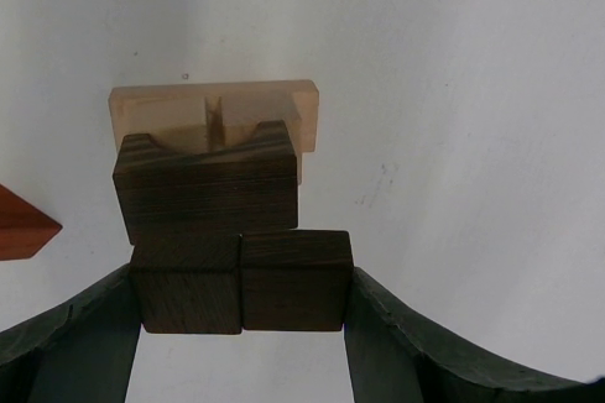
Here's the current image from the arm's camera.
<question>If the arm picks up objects in order from the left of the image to the right, which does it grab first, the light tan block at (177, 121) or the dark brown block at (297, 270)?</question>
<answer>the light tan block</answer>
<question>Which way would a fan aimed from the light tan block at (177, 121) at the dark brown block at (297, 270) push the air, left or right as seen by the camera?</question>
<answer>right</answer>
<question>In standard image coordinates, where y grows downward, which of the dark brown block at (297, 270) or the light tan block at (177, 121) has the larger y value?</question>
<answer>the dark brown block</answer>
